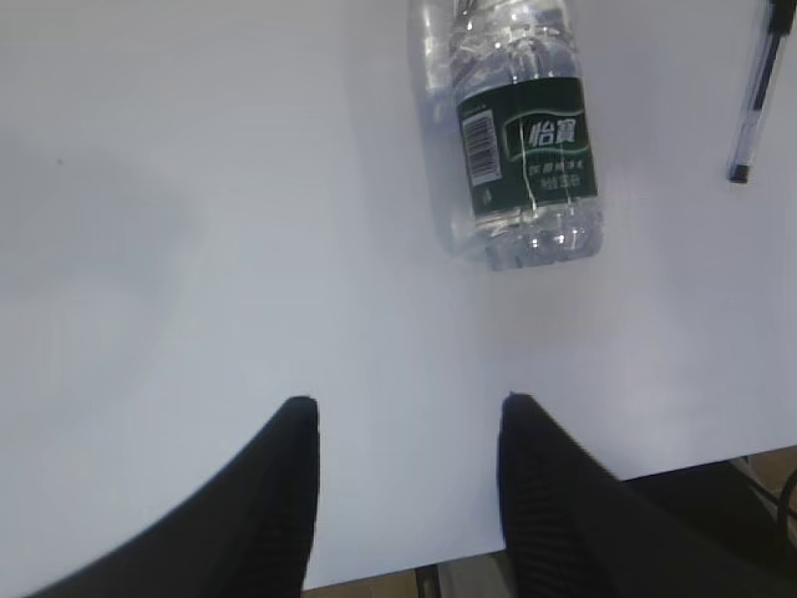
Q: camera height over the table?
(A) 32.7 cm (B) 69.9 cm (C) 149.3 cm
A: A
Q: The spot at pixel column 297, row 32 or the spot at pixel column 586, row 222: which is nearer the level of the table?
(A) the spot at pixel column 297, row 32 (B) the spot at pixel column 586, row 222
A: A
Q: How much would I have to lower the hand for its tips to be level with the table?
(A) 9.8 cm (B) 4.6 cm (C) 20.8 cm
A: C
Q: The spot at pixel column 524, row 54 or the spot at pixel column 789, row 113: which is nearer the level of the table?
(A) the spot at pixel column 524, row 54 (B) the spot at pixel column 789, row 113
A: B
